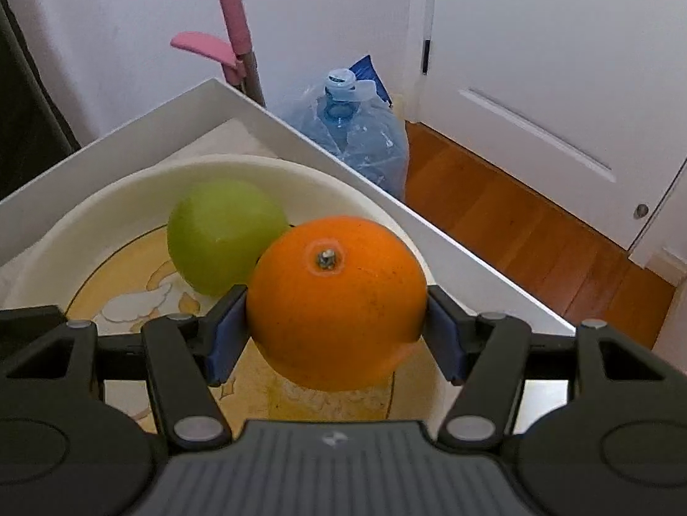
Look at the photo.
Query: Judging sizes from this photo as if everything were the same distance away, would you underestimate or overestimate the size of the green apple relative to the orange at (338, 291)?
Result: underestimate
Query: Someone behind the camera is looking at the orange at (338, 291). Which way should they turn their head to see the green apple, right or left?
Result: left
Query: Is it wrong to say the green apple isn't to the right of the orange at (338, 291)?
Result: no
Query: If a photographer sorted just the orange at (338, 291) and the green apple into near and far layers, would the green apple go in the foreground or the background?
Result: the background
